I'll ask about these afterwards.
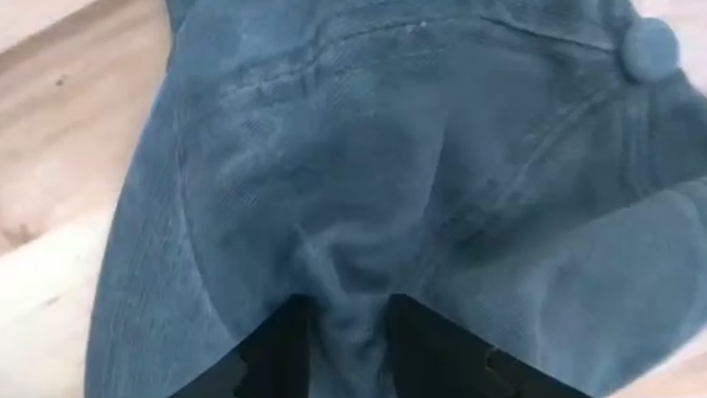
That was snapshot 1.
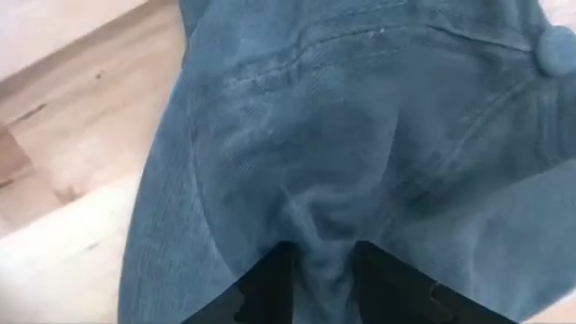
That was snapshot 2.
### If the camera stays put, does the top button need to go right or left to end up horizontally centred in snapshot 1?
left

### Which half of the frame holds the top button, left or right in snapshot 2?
right

